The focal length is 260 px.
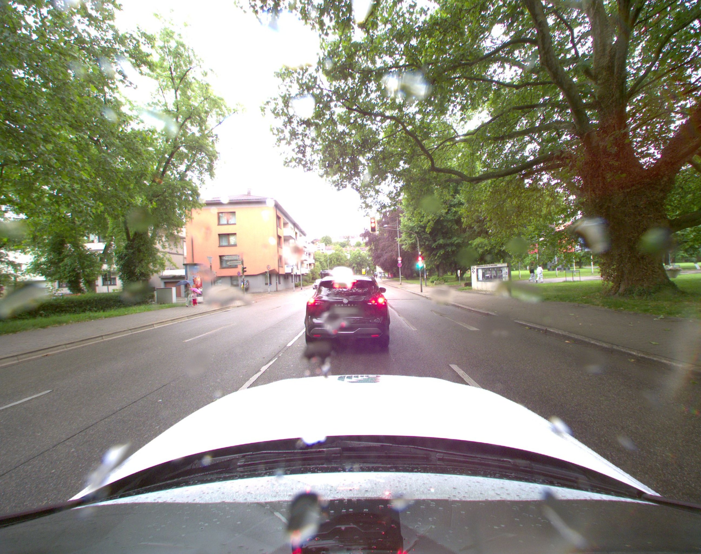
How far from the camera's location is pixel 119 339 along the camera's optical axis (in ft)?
26.8

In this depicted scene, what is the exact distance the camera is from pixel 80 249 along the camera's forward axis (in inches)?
703

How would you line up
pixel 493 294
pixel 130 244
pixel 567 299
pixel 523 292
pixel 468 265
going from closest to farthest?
pixel 567 299 → pixel 523 292 → pixel 493 294 → pixel 130 244 → pixel 468 265

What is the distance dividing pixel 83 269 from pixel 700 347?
28034mm

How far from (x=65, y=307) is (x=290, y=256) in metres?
31.3

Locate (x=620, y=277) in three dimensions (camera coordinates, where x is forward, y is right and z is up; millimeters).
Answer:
(9781, 9866, -90)

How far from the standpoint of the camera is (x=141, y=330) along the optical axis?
9.66 m

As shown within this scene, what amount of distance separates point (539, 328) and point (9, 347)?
14.0m

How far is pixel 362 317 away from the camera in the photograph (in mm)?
5281

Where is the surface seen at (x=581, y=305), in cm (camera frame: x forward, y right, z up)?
(926, 798, -105)

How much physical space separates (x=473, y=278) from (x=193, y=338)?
1905 centimetres

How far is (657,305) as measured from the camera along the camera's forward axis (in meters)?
7.61

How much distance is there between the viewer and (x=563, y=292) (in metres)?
13.2

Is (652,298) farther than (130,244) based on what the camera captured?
No

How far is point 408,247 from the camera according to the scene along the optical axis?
31874 millimetres

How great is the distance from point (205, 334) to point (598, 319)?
37.2ft

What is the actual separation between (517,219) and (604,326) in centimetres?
1185

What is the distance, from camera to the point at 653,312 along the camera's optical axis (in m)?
7.09

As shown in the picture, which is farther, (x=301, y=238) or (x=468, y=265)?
(x=301, y=238)

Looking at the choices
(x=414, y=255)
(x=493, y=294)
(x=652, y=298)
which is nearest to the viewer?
(x=652, y=298)

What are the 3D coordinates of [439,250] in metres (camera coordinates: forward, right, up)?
(32.53, 10.45, 3.00)

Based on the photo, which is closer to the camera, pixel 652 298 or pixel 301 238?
pixel 652 298

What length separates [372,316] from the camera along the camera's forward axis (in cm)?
526
